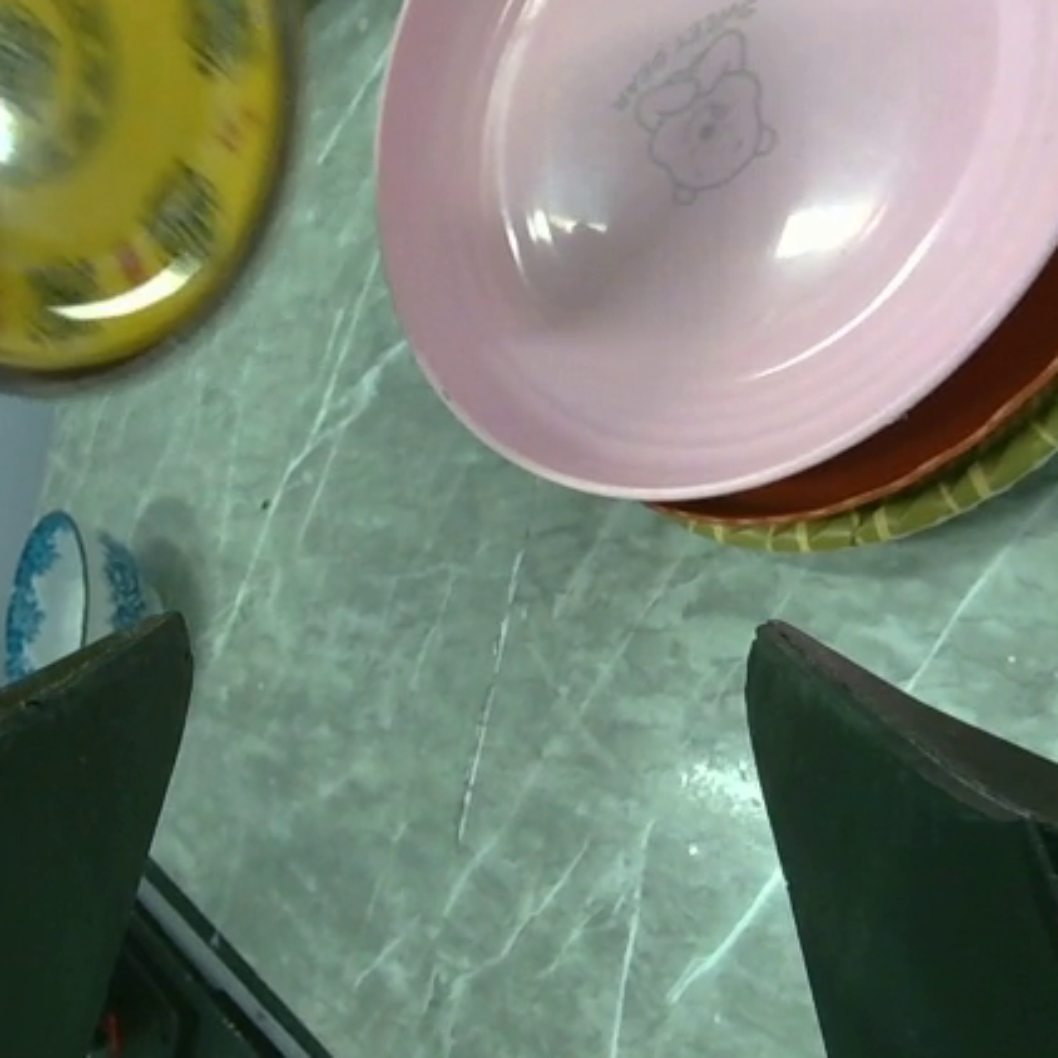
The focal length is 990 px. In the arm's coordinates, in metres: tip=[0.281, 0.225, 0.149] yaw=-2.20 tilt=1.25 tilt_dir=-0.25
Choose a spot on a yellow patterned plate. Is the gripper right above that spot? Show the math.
Yellow patterned plate: pixel (121, 51)
Going straight down, the gripper lands at: (901, 678)
Gap right in the image ≈ -0.080 m
Gap up in the image ≈ 0.131 m
Image right, in the arm's axes = (cos(yaw), sin(yaw)) = (cos(-2.20), sin(-2.20)) = (-0.589, -0.808)
Image up, in the arm's axes = (-sin(yaw), cos(yaw)) = (0.808, -0.589)
Move = gap right * image right + gap up * image up = -0.080 * (-0.589, -0.808) + 0.131 * (0.808, -0.589) = (0.153, -0.013) m
Target = tip + move = (0.281, 0.225) + (0.153, -0.013) = (0.434, 0.212) m
Length of the move = sqrt(0.153^2 + (-0.013)^2) = 0.154 m
Lined up (within 0.02 m)? 0.154 >= 0.02, so no
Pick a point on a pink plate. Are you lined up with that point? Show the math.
Pink plate: pixel (723, 181)
Going straight down, the gripper lands at: (901, 678)
Gap right in the image ≈ -0.016 m
Gap up in the image ≈ 0.124 m
Image right, in the arm's axes = (cos(yaw), sin(yaw)) = (cos(-2.20), sin(-2.20)) = (-0.589, -0.808)
Image up, in the arm's axes = (-sin(yaw), cos(yaw)) = (0.808, -0.589)
Move = gap right * image right + gap up * image up = -0.016 * (-0.589, -0.808) + 0.124 * (0.808, -0.589) = (0.110, -0.060) m
Target = tip + move = (0.281, 0.225) + (0.110, -0.060) = (0.391, 0.165) m
Length of the move = sqrt(0.110^2 + (-0.060)^2) = 0.125 m
Lined up (within 0.02 m)? 0.125 >= 0.02, so no
